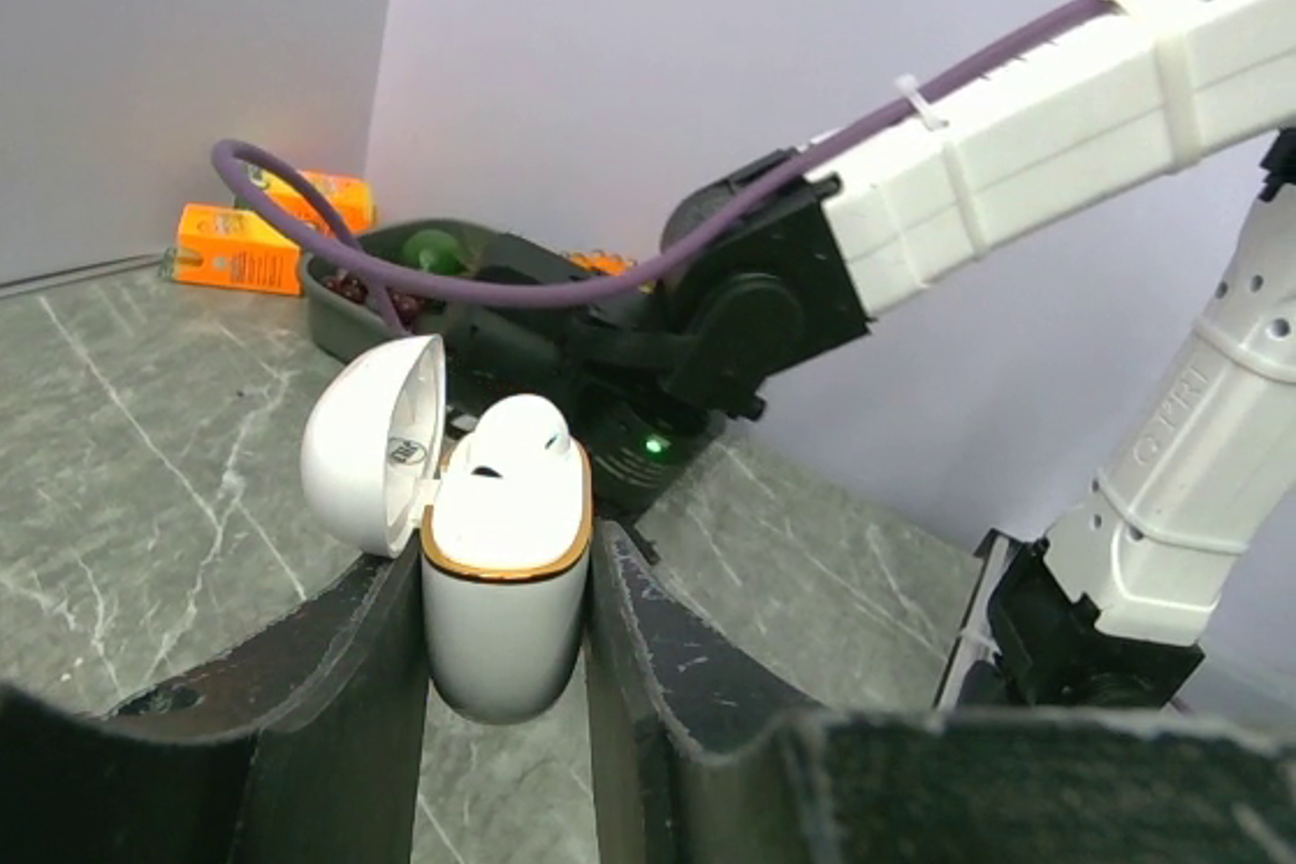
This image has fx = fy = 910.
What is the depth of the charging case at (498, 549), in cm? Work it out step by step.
Real size ~ 5.2 cm
Endpoints: (361, 354), (574, 658)
Size in pixels = sqrt((574 - 361)**2 + (658 - 354)**2) = 371 px
Distance = focal length * real size / size in pixels = 910 * 5.2 / 371 = 12.8 cm
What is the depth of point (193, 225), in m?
0.78
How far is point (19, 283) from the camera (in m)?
0.74
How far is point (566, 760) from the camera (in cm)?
45.9
